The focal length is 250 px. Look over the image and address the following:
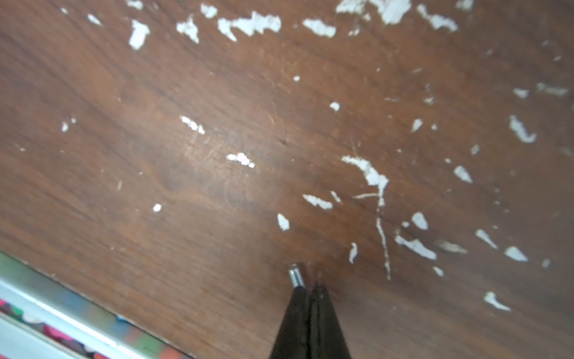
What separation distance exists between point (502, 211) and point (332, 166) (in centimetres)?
6.5

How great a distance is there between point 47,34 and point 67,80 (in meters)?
0.016

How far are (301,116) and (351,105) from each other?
1.8 centimetres

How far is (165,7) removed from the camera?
3.40 inches

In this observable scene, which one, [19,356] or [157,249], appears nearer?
[157,249]

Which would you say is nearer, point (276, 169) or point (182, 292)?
point (276, 169)

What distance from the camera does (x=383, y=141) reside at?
0.289 ft

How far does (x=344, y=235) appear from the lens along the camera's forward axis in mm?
100

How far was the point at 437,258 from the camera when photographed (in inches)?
3.82

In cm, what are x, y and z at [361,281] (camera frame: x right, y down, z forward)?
(3.1, 3.9, 10.4)

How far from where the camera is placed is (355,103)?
86 millimetres

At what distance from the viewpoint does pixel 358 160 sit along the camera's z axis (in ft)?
0.299

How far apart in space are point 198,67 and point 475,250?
12.2 cm

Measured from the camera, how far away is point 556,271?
92 mm

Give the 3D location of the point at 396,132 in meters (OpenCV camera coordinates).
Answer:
(0.040, -0.016, 0.086)

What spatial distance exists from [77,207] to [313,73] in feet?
0.358

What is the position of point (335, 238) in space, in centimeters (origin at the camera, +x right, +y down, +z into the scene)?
(2.0, 2.1, 10.1)

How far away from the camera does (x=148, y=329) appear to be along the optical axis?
0.411 feet

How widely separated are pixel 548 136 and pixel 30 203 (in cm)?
20.2

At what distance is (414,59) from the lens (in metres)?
0.079

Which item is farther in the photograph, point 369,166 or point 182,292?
point 182,292
